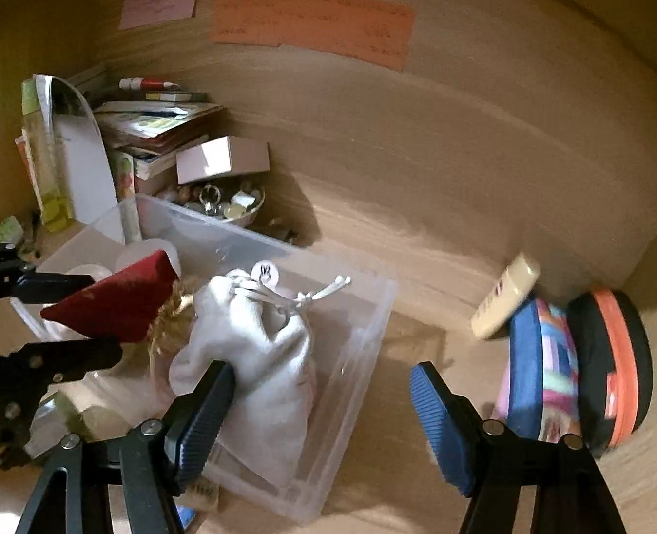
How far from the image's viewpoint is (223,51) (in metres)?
0.251

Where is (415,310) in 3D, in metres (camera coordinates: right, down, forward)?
(0.091, 0.045, 0.305)

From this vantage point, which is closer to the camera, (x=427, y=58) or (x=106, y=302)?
(x=106, y=302)

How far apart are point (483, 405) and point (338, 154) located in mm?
279

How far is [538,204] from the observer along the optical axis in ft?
0.768

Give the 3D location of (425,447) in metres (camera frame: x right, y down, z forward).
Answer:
(0.077, 0.139, 0.197)

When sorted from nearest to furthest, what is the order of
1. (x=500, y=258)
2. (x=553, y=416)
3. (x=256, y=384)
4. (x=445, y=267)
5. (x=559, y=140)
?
(x=256, y=384), (x=553, y=416), (x=559, y=140), (x=500, y=258), (x=445, y=267)

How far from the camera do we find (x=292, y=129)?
287 mm

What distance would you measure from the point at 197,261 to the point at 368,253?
0.186 metres

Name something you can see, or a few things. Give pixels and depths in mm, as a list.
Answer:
- grey drawstring pouch [267,353]: 114 mm

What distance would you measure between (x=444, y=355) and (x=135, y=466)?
27.3 cm

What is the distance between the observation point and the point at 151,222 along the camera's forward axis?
264 millimetres

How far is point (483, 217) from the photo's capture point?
0.877 ft

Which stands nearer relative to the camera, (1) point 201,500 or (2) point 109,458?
(2) point 109,458

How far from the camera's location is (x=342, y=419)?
13.3 cm

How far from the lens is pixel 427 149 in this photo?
0.831 ft

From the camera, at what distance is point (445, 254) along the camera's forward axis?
0.307m

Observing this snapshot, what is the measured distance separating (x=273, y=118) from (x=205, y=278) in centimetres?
17.9
